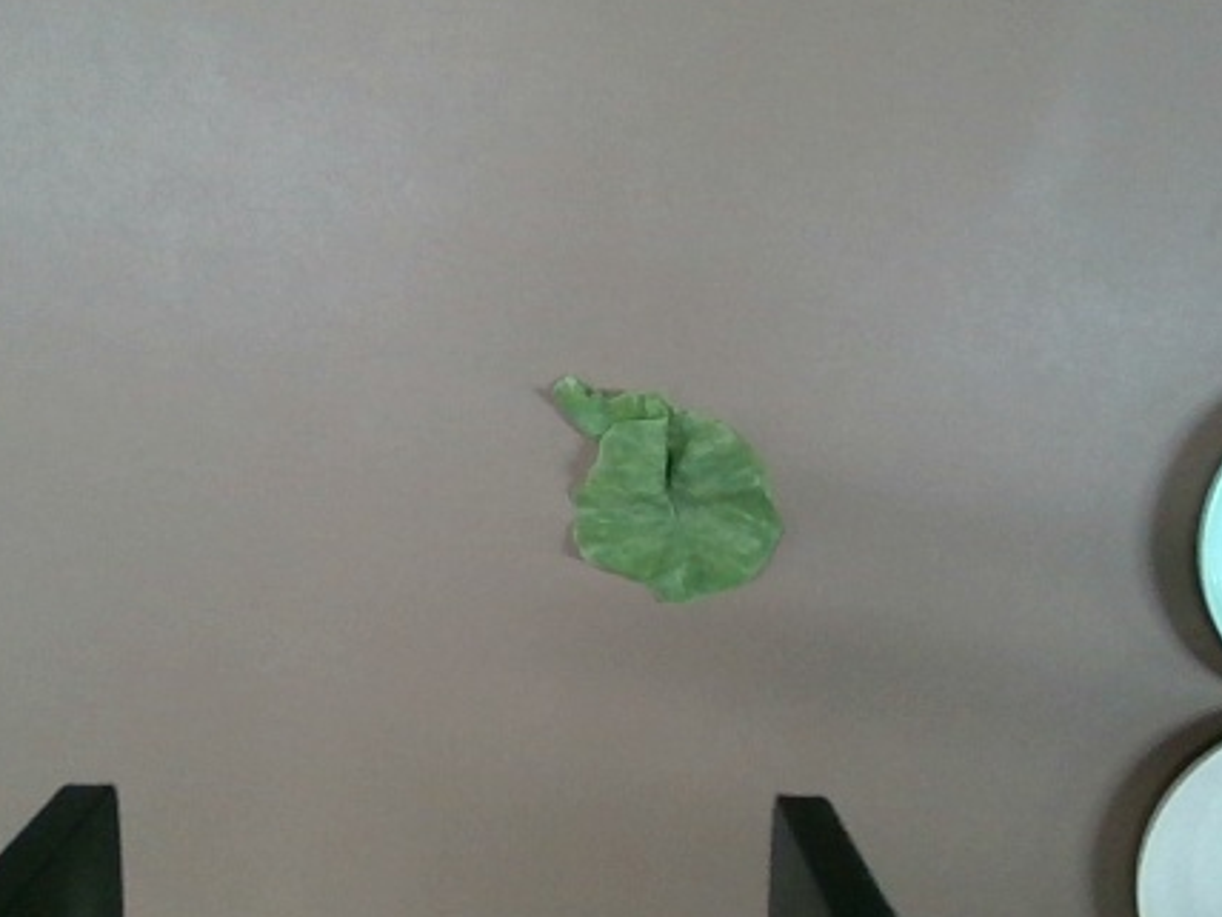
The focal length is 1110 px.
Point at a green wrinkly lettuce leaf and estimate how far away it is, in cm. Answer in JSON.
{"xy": [675, 507], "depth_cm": 61.0}
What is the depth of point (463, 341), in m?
0.612
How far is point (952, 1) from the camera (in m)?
0.595
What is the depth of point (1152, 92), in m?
0.602
